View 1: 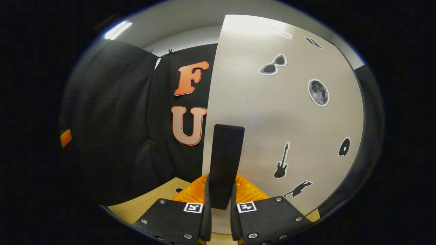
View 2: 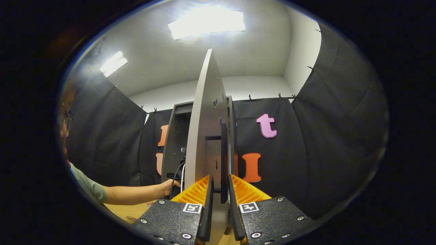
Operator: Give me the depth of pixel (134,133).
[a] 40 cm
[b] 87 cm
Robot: [b]
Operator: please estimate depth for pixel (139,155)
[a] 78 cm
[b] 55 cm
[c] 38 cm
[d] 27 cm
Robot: [a]
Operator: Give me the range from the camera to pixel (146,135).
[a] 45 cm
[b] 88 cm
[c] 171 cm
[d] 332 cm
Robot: [b]
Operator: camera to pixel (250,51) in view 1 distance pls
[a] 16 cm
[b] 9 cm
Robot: [a]
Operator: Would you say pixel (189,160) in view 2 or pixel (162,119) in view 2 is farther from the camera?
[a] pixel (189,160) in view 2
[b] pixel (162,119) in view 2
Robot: [b]
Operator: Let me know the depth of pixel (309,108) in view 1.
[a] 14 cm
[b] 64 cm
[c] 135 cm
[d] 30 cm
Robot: [a]
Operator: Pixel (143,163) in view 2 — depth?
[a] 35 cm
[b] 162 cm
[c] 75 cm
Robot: [c]
